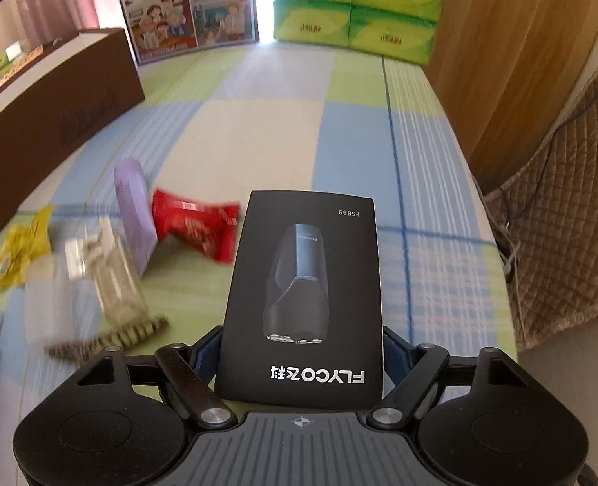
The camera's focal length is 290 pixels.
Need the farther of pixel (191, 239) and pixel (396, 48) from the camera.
pixel (396, 48)
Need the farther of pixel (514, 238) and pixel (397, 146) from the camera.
pixel (514, 238)
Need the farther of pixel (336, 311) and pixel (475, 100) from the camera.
pixel (475, 100)
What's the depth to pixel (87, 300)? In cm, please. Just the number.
18.9
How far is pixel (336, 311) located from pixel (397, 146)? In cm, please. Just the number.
21.9
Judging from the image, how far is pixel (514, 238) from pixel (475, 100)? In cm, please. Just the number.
35.3
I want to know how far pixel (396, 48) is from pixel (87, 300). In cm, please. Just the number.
50.9
